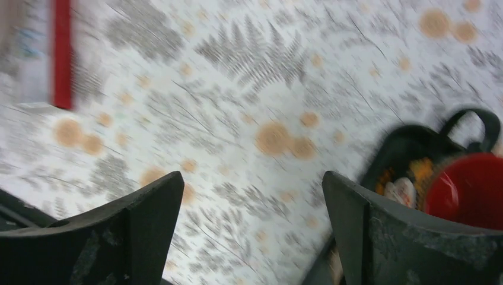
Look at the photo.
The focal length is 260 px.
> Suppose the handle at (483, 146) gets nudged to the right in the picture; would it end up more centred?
no
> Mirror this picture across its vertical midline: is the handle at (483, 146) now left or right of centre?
left
